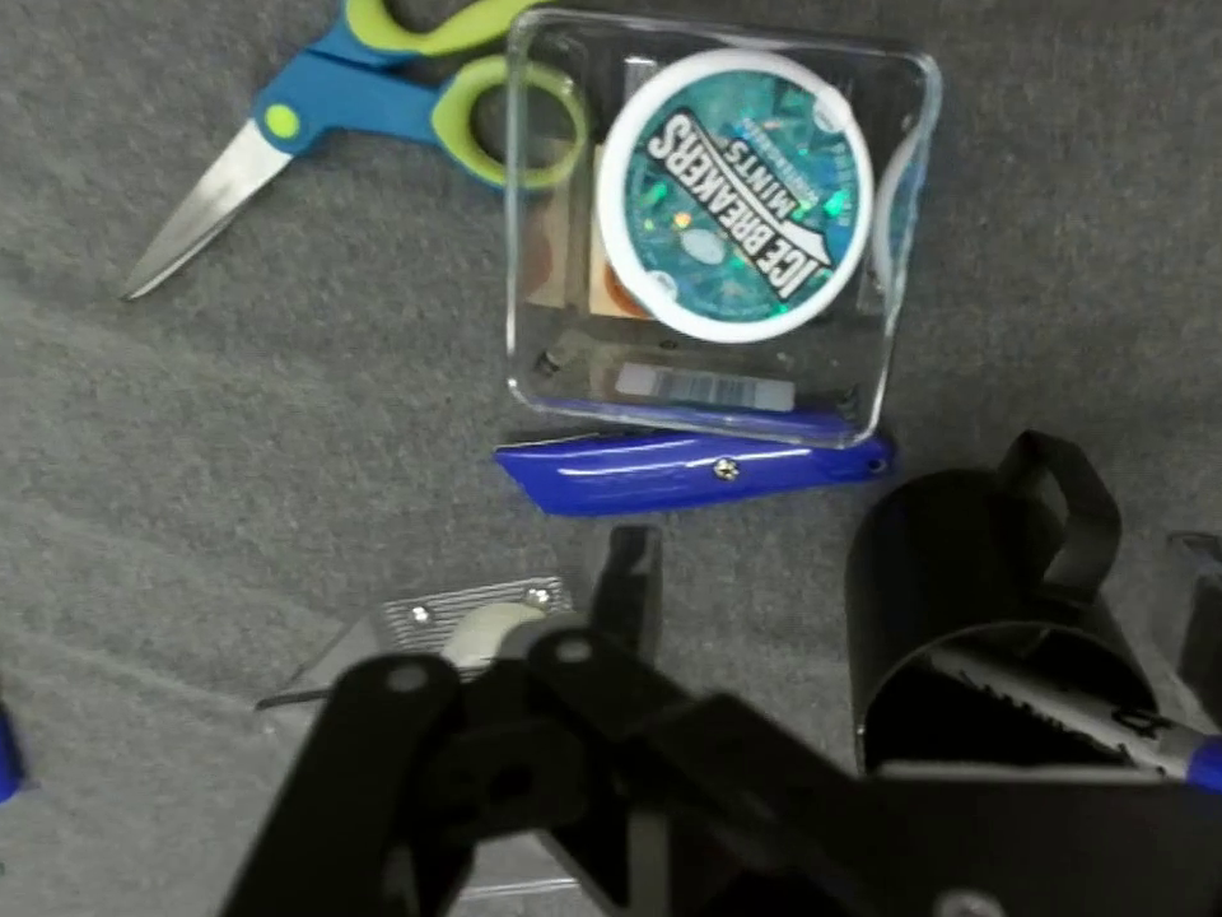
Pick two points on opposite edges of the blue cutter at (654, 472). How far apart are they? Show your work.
Actual size: about 13.8 cm
Endpoints: (514, 480), (893, 460)
Size in the image = sqrt((893 - 514)^2 + (480 - 460)^2) = 380 px
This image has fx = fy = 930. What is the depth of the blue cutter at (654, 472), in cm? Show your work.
Distance from the camera = focal length * actual size / size in the image = 930 * 13.8 / 380 = 33.8 cm
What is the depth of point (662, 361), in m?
0.284
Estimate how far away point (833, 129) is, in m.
0.257
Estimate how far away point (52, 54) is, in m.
0.294
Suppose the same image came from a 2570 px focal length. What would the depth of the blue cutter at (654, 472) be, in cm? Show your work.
Distance from the camera = focal length * actual size / size in the image = 2570 * 13.8 / 380 = 93.3 cm
